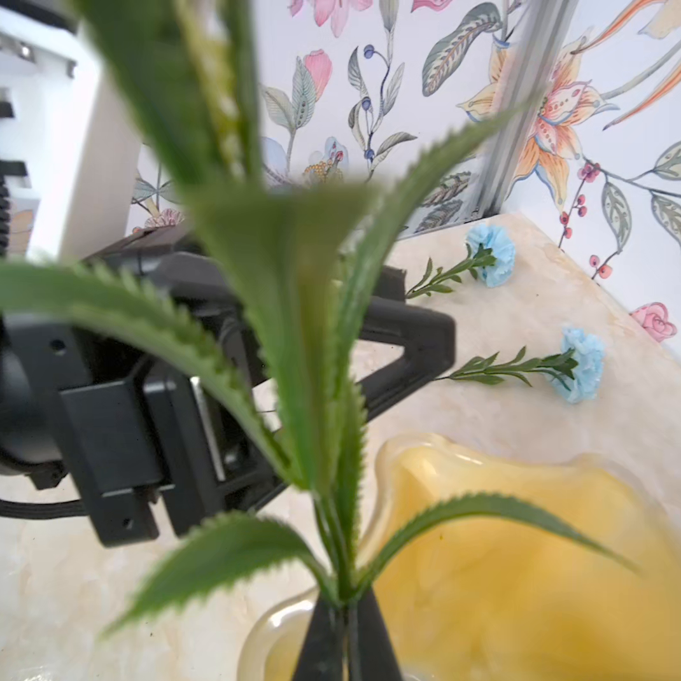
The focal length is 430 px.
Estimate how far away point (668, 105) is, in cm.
41.4
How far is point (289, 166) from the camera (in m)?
0.489
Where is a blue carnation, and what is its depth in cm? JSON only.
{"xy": [487, 237], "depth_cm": 49.3}
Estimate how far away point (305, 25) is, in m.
0.400
